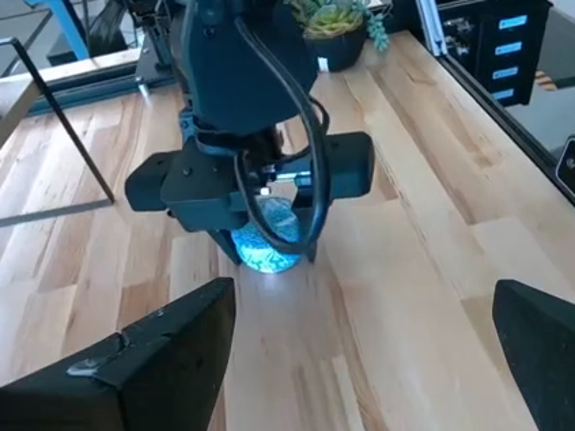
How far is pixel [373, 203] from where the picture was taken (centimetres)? About 42.7 cm
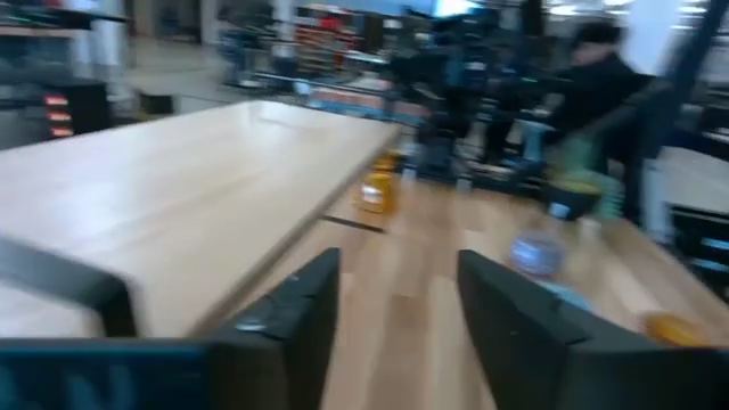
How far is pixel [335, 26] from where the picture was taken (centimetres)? About 361.0 cm
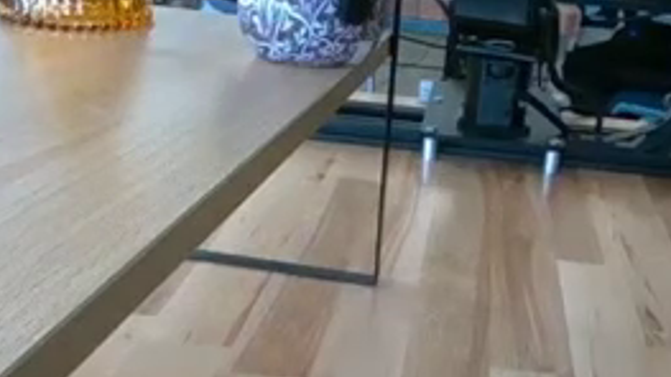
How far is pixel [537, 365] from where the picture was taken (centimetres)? About 42.0 cm
